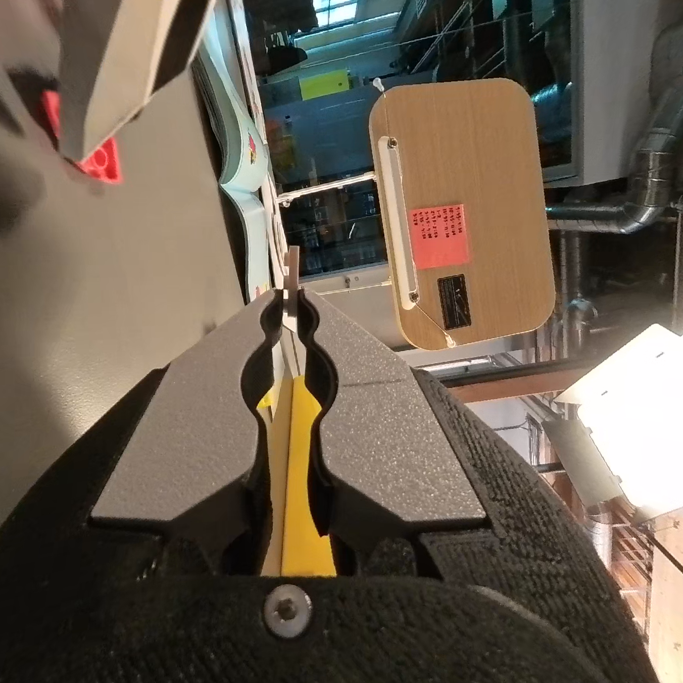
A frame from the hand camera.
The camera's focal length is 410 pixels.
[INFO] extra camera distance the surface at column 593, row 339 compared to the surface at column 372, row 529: 135.6 in
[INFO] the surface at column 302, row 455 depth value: 15.2 in
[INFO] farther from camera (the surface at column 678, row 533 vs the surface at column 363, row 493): the surface at column 678, row 533
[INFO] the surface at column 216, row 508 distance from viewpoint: 2.6 in
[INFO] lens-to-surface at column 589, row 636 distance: 2.2 in
